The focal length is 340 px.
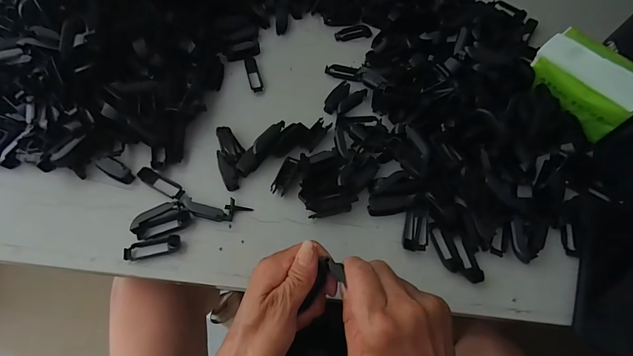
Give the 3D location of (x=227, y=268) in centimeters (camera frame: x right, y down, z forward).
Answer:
(-9.2, 9.4, 35.6)

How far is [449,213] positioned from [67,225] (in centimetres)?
42.3

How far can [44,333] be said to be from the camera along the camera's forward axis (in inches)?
31.41

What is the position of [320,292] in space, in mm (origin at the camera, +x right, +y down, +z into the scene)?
(4, 92, 278)

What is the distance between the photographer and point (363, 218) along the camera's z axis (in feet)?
1.264

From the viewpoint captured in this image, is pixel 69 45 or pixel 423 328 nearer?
pixel 423 328

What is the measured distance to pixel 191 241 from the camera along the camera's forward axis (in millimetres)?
364

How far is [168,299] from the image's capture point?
43.5cm

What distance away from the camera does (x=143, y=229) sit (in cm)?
36.0

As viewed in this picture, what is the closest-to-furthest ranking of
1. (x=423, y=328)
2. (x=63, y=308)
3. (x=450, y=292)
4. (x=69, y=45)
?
1. (x=423, y=328)
2. (x=450, y=292)
3. (x=69, y=45)
4. (x=63, y=308)

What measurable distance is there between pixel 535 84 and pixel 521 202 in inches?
6.67

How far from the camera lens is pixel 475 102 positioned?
427 millimetres

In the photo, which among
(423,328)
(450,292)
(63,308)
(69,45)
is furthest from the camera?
(63,308)

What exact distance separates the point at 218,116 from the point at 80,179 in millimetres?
173

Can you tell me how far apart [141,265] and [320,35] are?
40.0cm

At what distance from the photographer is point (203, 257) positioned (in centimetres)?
35.6

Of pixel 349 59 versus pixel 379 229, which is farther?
pixel 349 59

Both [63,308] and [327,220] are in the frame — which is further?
[63,308]

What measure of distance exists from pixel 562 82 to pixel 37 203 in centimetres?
63.5

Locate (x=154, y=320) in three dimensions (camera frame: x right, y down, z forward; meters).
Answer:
(-0.199, 0.175, 0.424)

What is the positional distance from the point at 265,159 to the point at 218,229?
3.80 inches

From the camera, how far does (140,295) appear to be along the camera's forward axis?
42.1cm

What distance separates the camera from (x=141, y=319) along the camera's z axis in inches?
16.41
